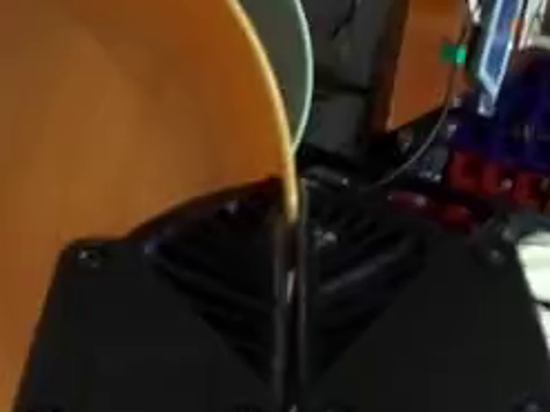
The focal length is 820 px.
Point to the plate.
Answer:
[70,152]

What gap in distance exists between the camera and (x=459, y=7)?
1568 mm

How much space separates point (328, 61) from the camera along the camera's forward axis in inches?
127.38

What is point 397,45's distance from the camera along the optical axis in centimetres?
137.2

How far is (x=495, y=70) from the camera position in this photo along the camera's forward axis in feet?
6.068
